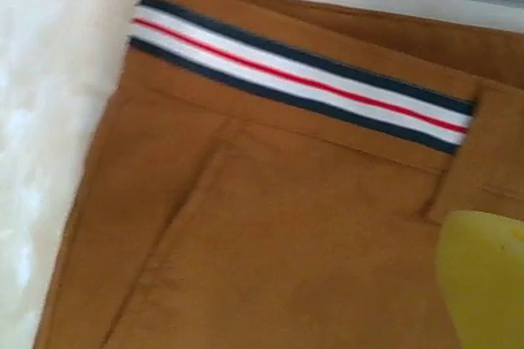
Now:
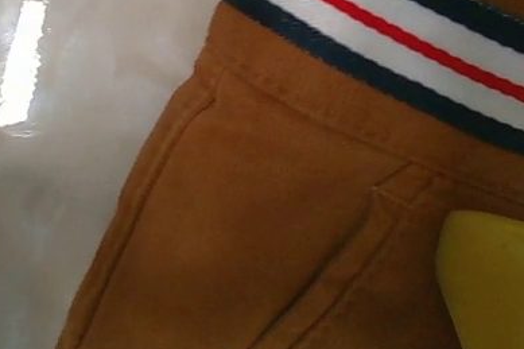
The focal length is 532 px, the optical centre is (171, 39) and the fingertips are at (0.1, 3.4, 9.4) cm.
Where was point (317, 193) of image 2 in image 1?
[192, 139]
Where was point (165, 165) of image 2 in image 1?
[109, 139]
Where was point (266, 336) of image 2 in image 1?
[173, 219]
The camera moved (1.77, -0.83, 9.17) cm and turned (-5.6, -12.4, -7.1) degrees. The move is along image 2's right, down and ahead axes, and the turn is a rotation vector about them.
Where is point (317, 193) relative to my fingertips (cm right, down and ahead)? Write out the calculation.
Match in image 1: (192, 139)
Lens distortion: small
With the camera's turn undone = (192, 139) rotated by (5.6, 12.4, 7.1) degrees = (299, 97)
Shift in y = 97 - 193 = -96 px
Pixels from centre = 97 - 39 = 58 px
Depth = (focal length * move down - pixels from centre * move ahead) / shift = (532 * (-0.83) - 58 * 9.17) / (-96) = (-441.56 - 531.86) / (-96) = -973.42 / (-96) = 10.1 cm
Right of the camera = (x - centre x) * depth / focal length = (317 - 171) * 10.1 / 532 = 2.8 cm
Down from the camera = (y - centre y) * depth / focal length = (193 - 39) * 10.1 / 532 = 2.9 cm
Offset = (right, down, depth) - fingertips = (2.8, 2.9, 10.1) - (0.1, 3.4, 9.4) = (2.7, -0.5, 0.7) cm
Would the fingertips close on that exact spot? maybe
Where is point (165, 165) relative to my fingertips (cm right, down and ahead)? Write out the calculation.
Match in image 1: (109, 139)
Lens distortion: small
With the camera's turn undone = (109, 139) rotated by (5.6, 12.4, 7.1) degrees = (216, 84)
Shift in y = 84 - 165 = -81 px
Pixels from centre = 84 - 39 = 45 px
Depth = (focal length * move down - pixels from centre * move ahead) / shift = (532 * (-0.83) - 45 * 9.17) / (-81) = (-441.56 - 412.65) / (-81) = -854.21 / (-81) = 10.5 cm
Right of the camera = (x - centre x) * depth / focal length = (165 - 171) * 10.5 / 532 = -0.1 cm
Down from the camera = (y - centre y) * depth / focal length = (165 - 39) * 10.5 / 532 = 2.5 cm
Offset = (right, down, depth) - fingertips = (-0.1, 2.5, 10.5) - (0.1, 3.4, 9.4) = (-0.2, -0.9, 1.1) cm
Would the fingertips close on that exact spot? no
